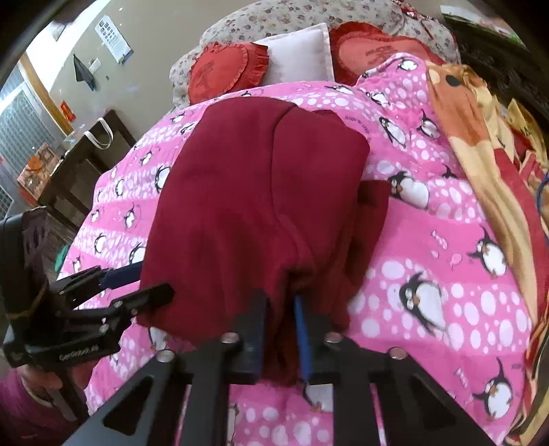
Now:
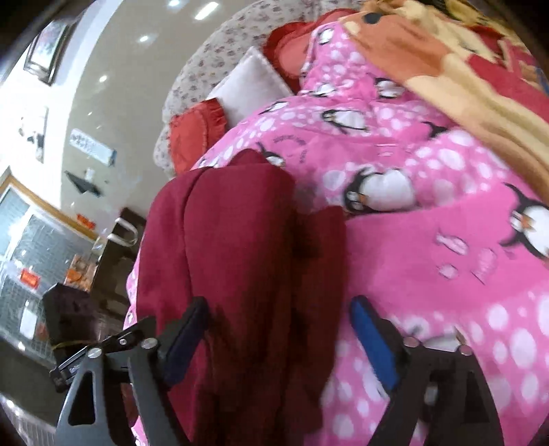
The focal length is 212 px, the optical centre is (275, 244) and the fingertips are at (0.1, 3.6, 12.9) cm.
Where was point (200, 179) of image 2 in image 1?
[292, 112]
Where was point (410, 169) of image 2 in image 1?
[430, 187]
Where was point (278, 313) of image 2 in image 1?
[345, 233]
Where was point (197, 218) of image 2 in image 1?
[288, 140]
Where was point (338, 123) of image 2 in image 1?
[388, 131]
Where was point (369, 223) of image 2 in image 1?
[396, 204]
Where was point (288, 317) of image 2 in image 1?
[349, 240]
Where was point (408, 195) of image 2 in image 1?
[424, 201]
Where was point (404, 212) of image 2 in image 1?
[416, 208]
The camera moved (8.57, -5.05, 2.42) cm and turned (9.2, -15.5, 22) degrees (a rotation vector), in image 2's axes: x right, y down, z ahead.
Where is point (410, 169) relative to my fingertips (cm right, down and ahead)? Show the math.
In image 1: (430, 187)
Lens distortion: too large to triangulate
Depth ≈ 11.9 cm
Right of the camera ≈ 9.4 cm
Down from the camera ≈ -5.2 cm
From the fingertips = (right, down, depth) − fingertips = (9.4, -5.2, 11.9) − (0.1, 3.6, 12.9) = (9.3, -8.8, -1.0) cm
Would the fingertips close on that exact spot? no
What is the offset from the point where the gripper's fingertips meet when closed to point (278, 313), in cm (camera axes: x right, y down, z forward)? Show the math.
In image 1: (345, 233)
Lens distortion: small
Without the rotation = (345, 233) rotated by (-9.2, 15.5, -22) degrees = (410, 227)
Parallax in x = 410 − 278 = 132 px
Pixels from centre = 410 − 275 = 135 px
Depth = (focal length × move right − pixels from centre × move ahead) / parallax = (212 × 8.57 − 135 × 2.42) / 132 = (1816.84 − 326.7) / 132 = 1490.14 / 132 = 11.3 cm
Right of the camera = (x − centre x) × depth / focal length = (278 − 275) × 11.3 / 212 = 0.2 cm
Down from the camera = (y − centre y) × depth / focal length = (313 − 244) × 11.3 / 212 = 3.7 cm
From the fingertips = (right, down, depth) − fingertips = (0.2, 3.7, 11.3) − (0.1, 3.6, 12.9) = (0.1, 0.1, -1.6) cm
Would the fingertips close on that exact spot? yes
